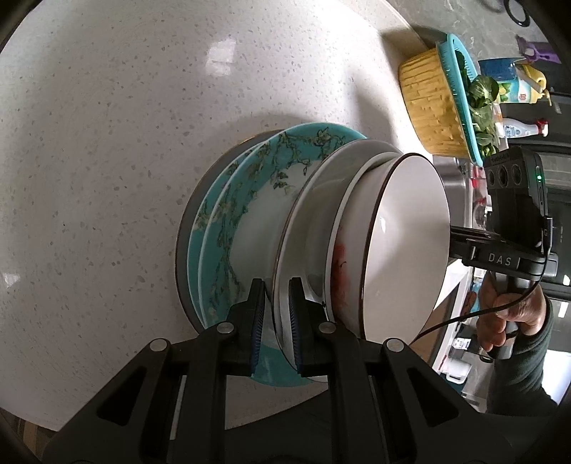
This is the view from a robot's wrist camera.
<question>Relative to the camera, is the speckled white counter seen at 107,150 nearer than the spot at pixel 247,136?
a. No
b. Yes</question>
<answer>b</answer>
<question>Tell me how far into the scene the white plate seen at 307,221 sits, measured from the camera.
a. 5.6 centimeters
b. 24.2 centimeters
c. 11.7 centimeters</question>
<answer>c</answer>
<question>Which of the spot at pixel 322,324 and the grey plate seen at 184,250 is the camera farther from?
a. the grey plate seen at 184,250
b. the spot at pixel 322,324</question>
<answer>a</answer>
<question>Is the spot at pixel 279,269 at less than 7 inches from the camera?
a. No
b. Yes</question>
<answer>b</answer>
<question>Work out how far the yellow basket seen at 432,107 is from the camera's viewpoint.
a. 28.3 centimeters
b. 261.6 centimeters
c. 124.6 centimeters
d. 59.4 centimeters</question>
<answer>a</answer>
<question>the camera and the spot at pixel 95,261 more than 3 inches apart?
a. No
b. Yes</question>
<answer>b</answer>
